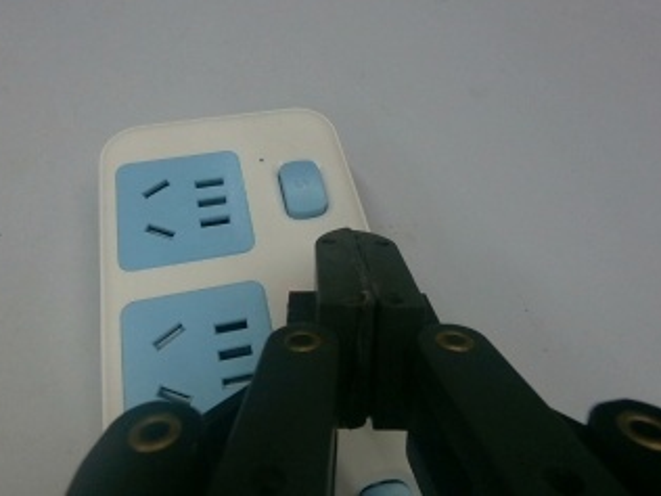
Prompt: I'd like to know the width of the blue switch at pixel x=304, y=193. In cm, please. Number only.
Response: 1.1

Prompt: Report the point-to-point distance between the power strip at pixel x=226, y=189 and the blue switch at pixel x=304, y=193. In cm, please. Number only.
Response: 2.1

